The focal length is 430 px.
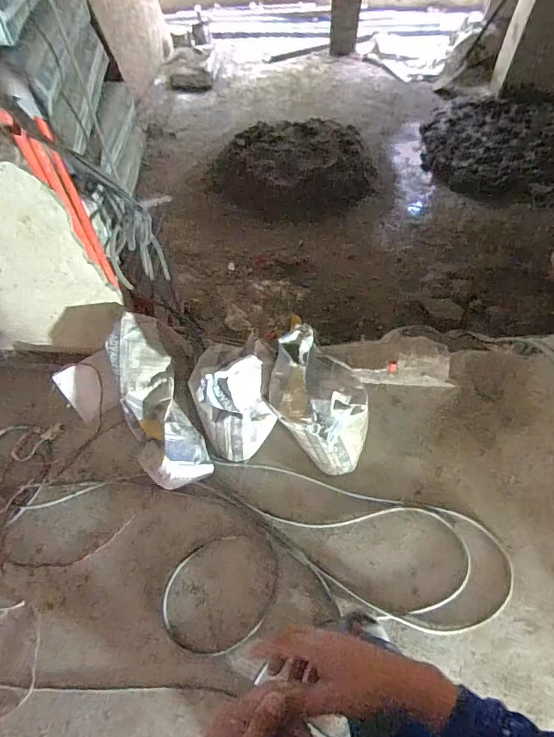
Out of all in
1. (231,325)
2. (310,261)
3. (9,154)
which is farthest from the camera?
(310,261)

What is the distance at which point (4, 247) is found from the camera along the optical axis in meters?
1.22

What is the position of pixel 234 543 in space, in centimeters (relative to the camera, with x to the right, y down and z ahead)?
(-14.3, 59.0, 137.6)

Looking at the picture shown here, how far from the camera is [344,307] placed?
260.9 cm

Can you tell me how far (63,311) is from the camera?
1.44 m

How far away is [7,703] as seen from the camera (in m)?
1.08

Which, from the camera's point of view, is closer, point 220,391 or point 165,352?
point 220,391

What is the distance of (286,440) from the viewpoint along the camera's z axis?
152.9 cm

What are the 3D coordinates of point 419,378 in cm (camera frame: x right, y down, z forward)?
(53.5, 4.3, 162.0)

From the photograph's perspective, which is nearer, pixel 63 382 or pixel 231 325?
pixel 63 382

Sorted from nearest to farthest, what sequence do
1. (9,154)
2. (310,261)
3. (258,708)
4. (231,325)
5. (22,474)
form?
(258,708) → (9,154) → (22,474) → (231,325) → (310,261)

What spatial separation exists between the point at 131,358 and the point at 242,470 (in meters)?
0.54

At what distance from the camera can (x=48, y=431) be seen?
60.78 inches

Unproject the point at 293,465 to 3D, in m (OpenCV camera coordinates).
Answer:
(0.060, 0.355, 1.505)

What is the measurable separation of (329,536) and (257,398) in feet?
1.69

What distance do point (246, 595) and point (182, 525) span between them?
31.3 cm

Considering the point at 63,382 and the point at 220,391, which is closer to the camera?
the point at 220,391

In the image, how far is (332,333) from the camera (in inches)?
102.42

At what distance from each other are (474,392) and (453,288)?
112.3 centimetres

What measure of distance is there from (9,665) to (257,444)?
38.22 inches

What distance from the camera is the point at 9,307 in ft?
4.59

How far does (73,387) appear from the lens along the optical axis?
153.5cm

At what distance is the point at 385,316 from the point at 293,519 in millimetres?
1481
